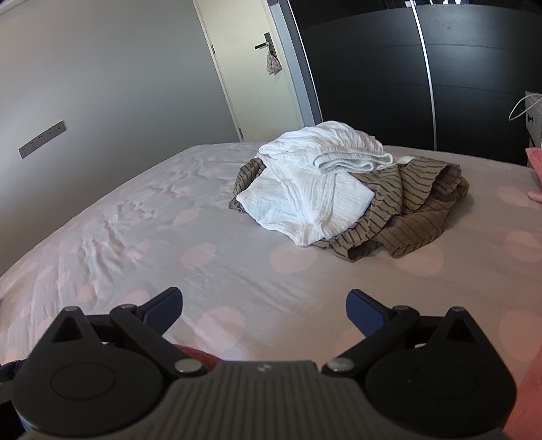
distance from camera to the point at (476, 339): 5.7 centimeters
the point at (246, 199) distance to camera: 48.8 centimeters
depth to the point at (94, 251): 60.6 centimeters
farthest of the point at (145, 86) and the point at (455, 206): The point at (145, 86)
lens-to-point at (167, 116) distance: 202.0 centimeters
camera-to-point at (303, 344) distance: 25.5 centimeters
